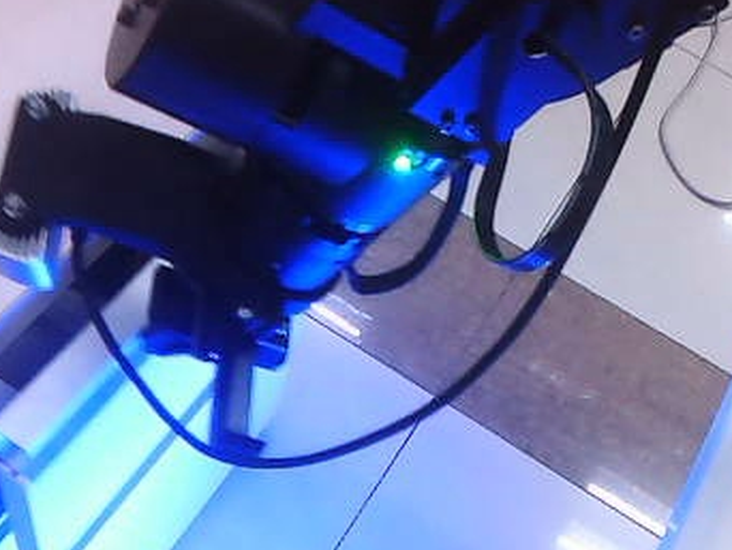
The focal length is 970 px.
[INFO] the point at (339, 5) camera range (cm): 27
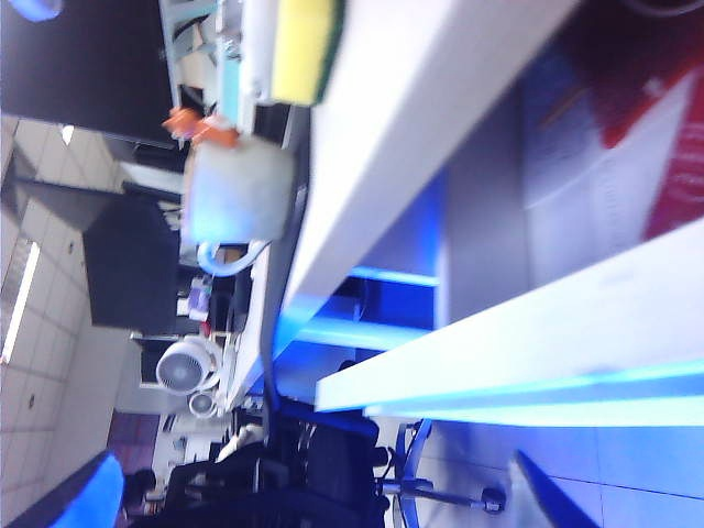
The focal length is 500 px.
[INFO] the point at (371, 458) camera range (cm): 158
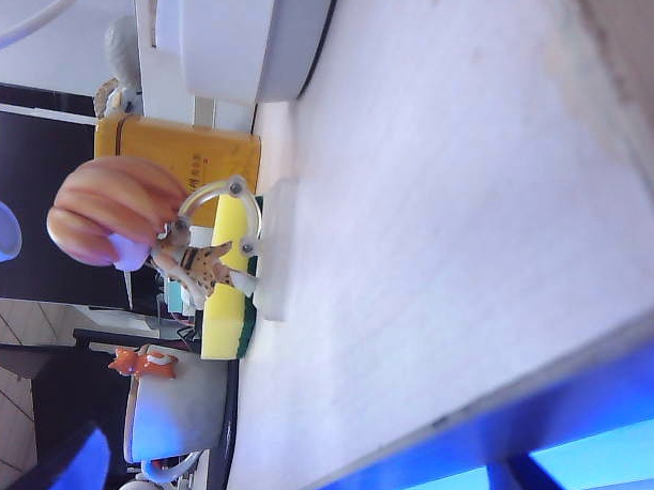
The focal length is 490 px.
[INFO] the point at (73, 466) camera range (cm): 8
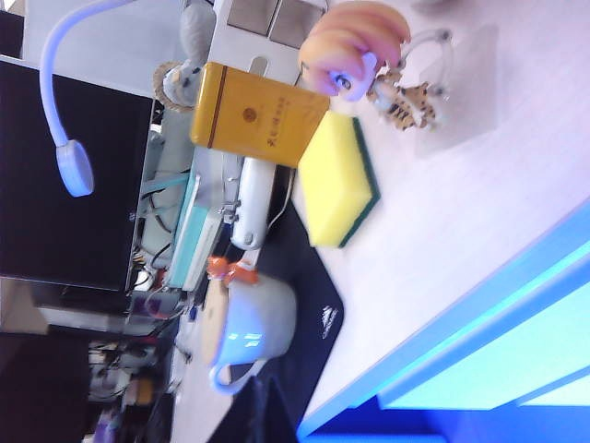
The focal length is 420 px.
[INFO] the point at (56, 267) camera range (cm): 86
